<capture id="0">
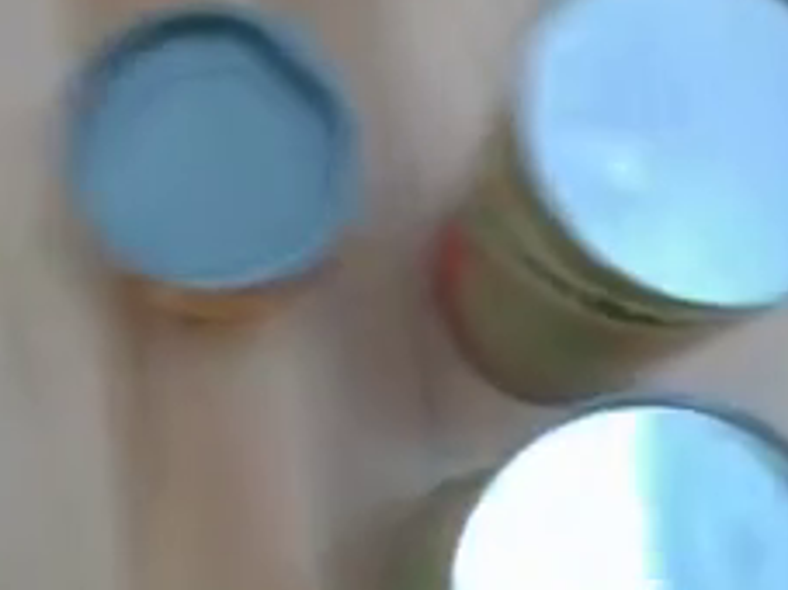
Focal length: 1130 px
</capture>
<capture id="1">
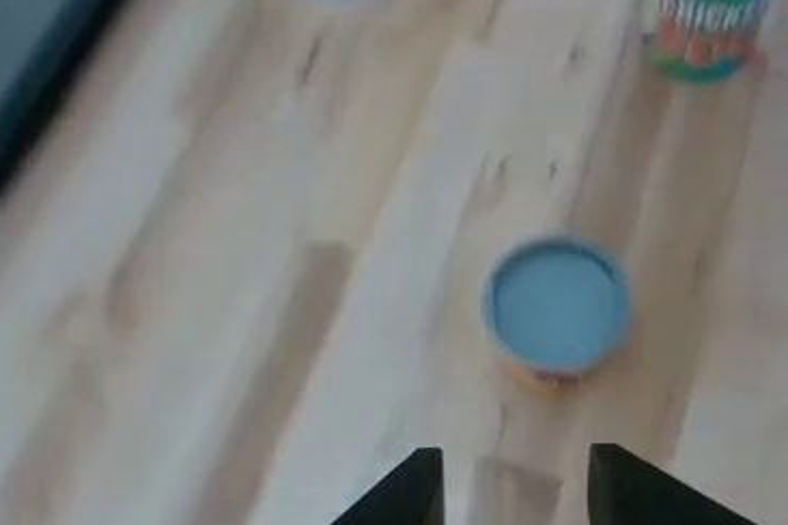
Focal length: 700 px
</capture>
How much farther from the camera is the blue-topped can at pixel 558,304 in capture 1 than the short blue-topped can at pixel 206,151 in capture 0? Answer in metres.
0.063 metres

